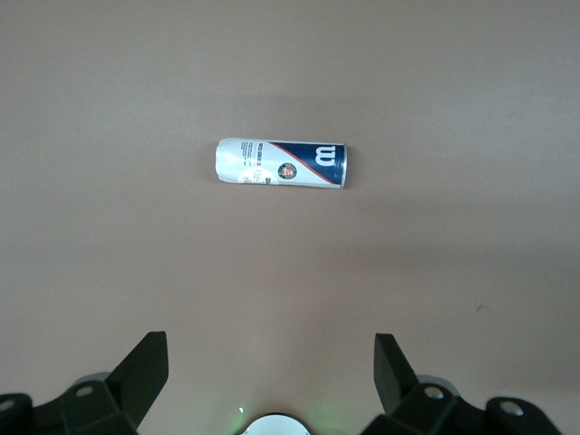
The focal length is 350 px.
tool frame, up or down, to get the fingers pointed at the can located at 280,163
up
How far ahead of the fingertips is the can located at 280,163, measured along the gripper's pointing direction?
~410 millimeters
